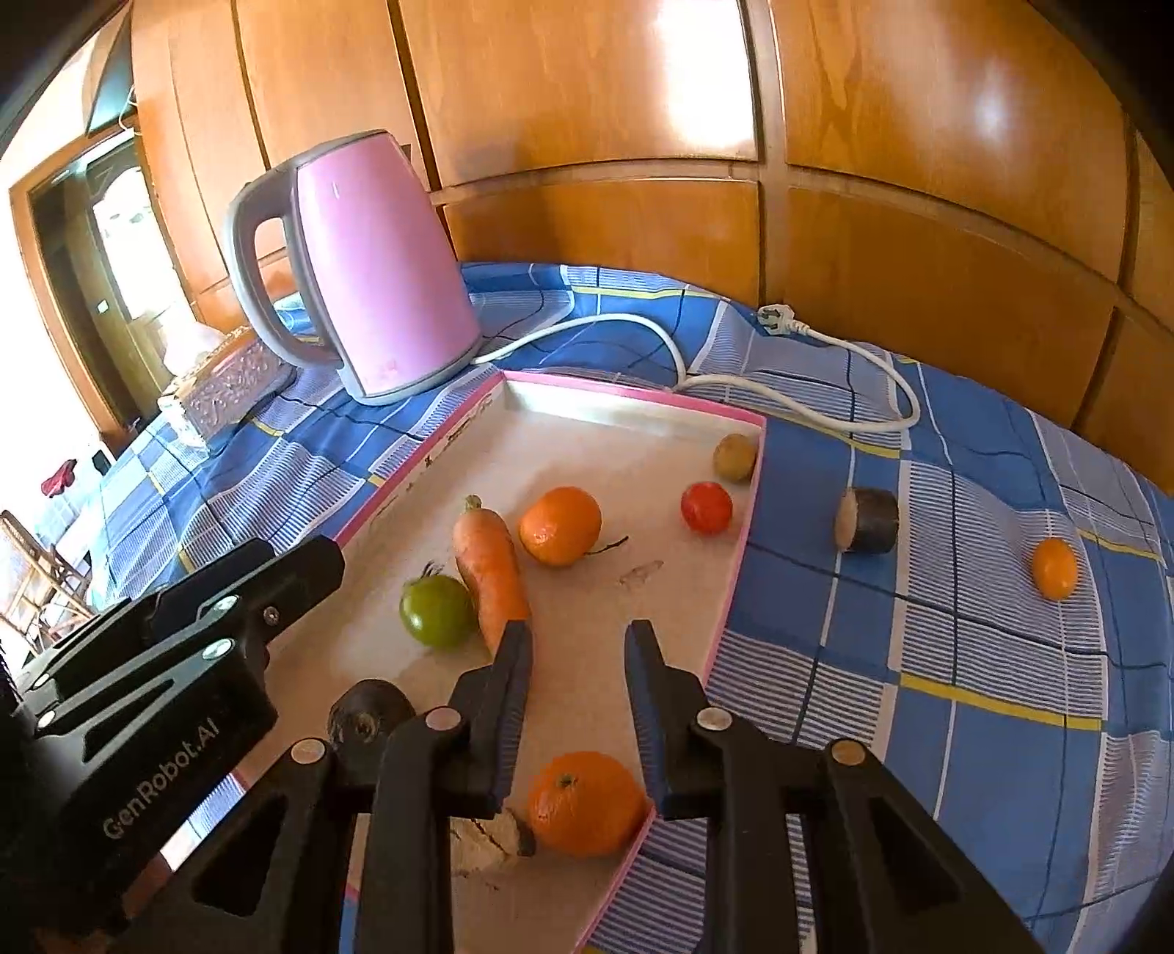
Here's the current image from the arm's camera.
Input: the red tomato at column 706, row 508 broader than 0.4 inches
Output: yep
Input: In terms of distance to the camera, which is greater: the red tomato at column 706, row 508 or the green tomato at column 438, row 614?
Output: the red tomato
